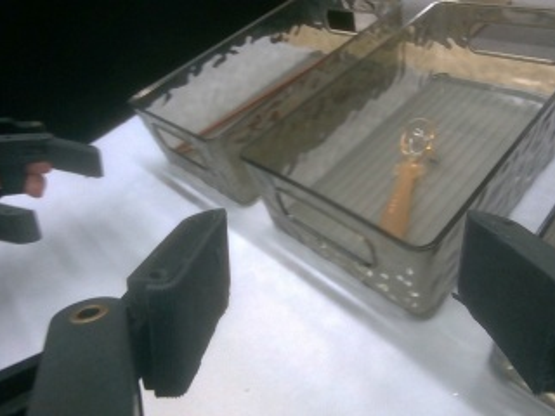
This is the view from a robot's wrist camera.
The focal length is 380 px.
Prompt: Looking at this photo, what's the depth of the spot at pixel <540, 89> (mm)?
Response: 328

Prompt: How far are the spot at pixel <84, 118> and the spot at pixel <467, 203> from each other (mm)?
Response: 533

Prompt: Depth reading at the spot at pixel <483, 259> (mm)?
Response: 85

Prompt: I want to know how far the spot at pixel <547, 174> is from the spot at pixel <437, 356>. [mm]
Response: 169

Prompt: the camera and the spot at pixel <467, 203> more than 100 millimetres apart?
Response: Yep.

